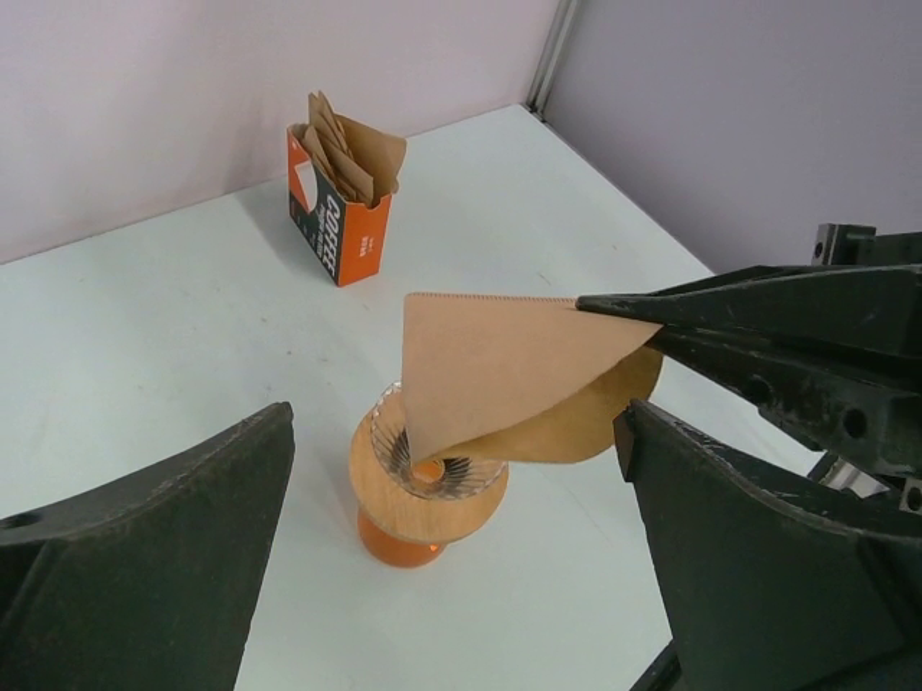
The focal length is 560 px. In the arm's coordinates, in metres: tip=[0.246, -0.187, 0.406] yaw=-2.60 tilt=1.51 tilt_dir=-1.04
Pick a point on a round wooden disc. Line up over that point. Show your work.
Round wooden disc: at (430, 521)
Going straight down, the gripper lands at: (369, 648)
Offset right in the picture ≈ 0.028 m
Offset up in the picture ≈ 0.060 m
Picture right, in the arm's axes = (cos(yaw), sin(yaw)) = (cos(-2.60), sin(-2.60)) = (-0.857, -0.516)
Picture up, in the arm's axes = (-sin(yaw), cos(yaw)) = (0.516, -0.857)
Move = offset right × picture right + offset up × picture up = 0.028 × (-0.857, -0.516) + 0.060 × (0.516, -0.857) = (0.007, -0.066) m
New position = tip + move = (0.246, -0.187) + (0.007, -0.066) = (0.253, -0.253) m
Length of the move = √(0.007² + (-0.066)²) = 0.066 m
Lined up before moving (within 0.02 m)? 0.066 ≥ 0.02, so no
